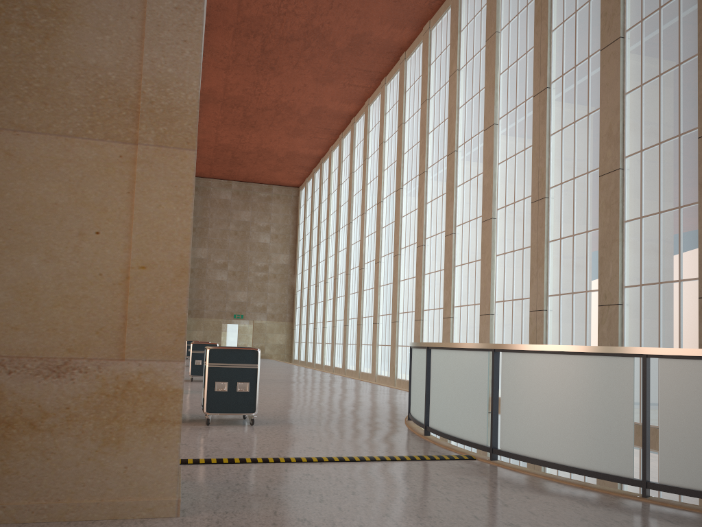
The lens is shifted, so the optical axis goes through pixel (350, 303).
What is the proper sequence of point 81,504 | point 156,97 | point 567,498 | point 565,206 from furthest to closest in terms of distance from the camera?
point 565,206 > point 567,498 > point 156,97 > point 81,504

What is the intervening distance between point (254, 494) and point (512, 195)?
665 inches

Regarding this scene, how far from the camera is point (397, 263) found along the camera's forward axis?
31.6 metres

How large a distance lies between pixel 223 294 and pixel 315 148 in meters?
18.1

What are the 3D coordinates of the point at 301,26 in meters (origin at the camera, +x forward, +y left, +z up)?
(30.14, 2.47, 13.74)

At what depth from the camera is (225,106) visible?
1608 inches

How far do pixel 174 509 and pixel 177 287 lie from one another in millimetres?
2096

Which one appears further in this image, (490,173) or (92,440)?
(490,173)

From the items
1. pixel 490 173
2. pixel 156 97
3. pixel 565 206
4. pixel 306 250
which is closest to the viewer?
pixel 156 97

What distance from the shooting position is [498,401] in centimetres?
915

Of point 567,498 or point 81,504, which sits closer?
point 81,504

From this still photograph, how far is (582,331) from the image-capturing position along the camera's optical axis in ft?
55.7

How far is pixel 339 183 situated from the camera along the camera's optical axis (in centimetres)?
4506

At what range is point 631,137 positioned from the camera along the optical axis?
15.5 meters

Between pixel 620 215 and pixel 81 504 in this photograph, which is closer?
pixel 81 504

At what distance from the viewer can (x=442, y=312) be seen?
85.9 ft

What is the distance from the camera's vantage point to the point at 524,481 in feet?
25.7

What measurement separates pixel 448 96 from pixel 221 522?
24.6 meters

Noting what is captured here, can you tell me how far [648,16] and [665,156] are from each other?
3737 mm

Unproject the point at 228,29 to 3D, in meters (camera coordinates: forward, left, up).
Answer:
(30.65, 6.18, 13.84)

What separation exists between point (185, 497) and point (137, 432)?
3.81 ft

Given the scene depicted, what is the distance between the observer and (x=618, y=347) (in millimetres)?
7396

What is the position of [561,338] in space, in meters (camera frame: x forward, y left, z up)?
(17.86, -6.21, -1.04)
